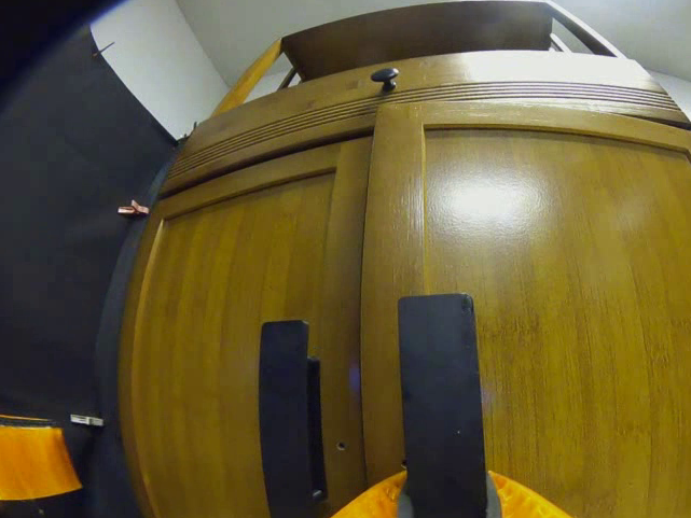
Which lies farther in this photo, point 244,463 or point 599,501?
point 244,463

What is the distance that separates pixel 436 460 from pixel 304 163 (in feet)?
0.905

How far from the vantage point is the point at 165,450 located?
233 mm

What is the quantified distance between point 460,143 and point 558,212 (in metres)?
0.091

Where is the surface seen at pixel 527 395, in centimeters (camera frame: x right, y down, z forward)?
(8.5, 7.4, 13.6)

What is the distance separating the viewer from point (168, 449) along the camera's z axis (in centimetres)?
23.2

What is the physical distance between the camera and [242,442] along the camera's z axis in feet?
0.680

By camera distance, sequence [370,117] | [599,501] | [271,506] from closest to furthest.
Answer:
[599,501] → [271,506] → [370,117]

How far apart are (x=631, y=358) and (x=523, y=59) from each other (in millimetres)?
347

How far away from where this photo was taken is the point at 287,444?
153 millimetres

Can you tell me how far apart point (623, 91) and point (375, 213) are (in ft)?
0.914

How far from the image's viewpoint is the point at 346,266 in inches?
9.03

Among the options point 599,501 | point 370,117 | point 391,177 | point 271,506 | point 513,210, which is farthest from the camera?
point 370,117

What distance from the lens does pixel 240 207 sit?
308mm

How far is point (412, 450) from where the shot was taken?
97mm

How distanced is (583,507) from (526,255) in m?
0.160

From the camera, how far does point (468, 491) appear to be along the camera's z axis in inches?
3.22

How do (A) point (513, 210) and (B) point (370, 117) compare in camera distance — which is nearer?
(A) point (513, 210)

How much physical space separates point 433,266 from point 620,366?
11.9 cm

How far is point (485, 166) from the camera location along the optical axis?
0.681 ft

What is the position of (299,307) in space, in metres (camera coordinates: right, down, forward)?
(-0.032, 0.036, 0.232)

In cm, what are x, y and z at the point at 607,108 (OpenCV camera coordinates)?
(20.5, -16.5, 21.2)

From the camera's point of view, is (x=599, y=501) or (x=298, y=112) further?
(x=298, y=112)
